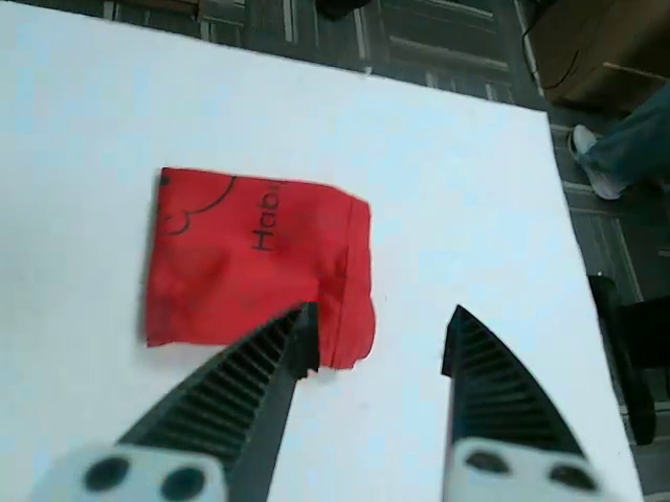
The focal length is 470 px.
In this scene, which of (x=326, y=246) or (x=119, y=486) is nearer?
(x=119, y=486)

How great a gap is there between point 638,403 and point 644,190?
776 mm

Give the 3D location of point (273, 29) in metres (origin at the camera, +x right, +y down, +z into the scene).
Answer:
(-0.202, -0.624, 1.333)

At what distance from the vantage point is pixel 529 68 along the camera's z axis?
166.2 cm

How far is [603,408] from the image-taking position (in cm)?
43.9

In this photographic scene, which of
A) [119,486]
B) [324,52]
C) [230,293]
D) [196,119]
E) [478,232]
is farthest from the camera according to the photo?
[324,52]

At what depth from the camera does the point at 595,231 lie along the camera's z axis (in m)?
1.541

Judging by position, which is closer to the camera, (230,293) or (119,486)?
(119,486)

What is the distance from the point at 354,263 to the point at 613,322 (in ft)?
4.344

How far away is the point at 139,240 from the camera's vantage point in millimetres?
345

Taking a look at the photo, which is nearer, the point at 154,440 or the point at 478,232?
the point at 154,440

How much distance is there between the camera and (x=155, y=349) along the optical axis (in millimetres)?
326

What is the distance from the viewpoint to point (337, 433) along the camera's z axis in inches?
13.78

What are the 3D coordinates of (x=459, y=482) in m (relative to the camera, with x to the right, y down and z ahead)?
(0.017, 0.034, 0.071)

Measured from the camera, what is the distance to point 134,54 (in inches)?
15.42

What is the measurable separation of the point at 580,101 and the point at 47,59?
5.596 feet

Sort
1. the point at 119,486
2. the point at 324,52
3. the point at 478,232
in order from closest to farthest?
1. the point at 119,486
2. the point at 478,232
3. the point at 324,52

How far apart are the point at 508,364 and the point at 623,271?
1661 millimetres

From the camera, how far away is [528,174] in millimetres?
503

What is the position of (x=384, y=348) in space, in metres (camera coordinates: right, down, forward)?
(0.032, 0.079, 0.383)

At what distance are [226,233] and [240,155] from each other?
0.264 ft

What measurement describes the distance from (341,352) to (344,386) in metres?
0.038

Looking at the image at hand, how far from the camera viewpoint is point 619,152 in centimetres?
149.1
